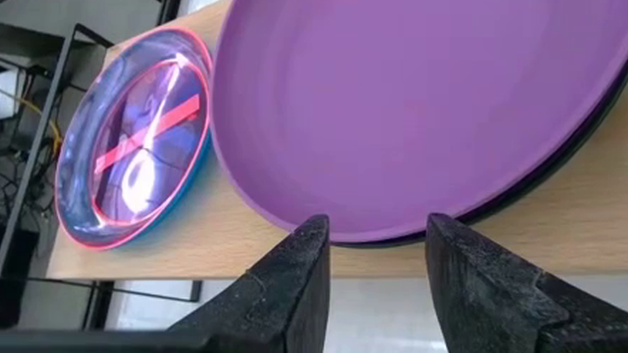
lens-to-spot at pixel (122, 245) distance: 31 cm
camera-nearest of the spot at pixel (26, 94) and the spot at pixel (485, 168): The spot at pixel (485, 168)
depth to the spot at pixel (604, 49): 14 cm
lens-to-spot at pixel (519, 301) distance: 6 cm
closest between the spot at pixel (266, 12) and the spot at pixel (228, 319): The spot at pixel (228, 319)
